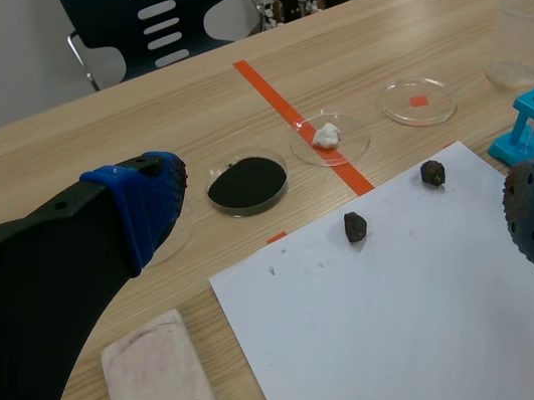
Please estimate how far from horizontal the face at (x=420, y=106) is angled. ~0 deg.
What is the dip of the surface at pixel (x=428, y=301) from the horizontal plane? ~1 deg.
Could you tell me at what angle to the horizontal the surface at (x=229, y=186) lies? ~3 deg.
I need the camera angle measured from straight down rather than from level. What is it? ~41 deg.
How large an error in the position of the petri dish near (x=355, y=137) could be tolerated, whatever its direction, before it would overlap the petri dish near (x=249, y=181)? ~0.019 m.
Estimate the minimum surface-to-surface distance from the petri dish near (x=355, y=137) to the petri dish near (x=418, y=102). ~0.036 m.
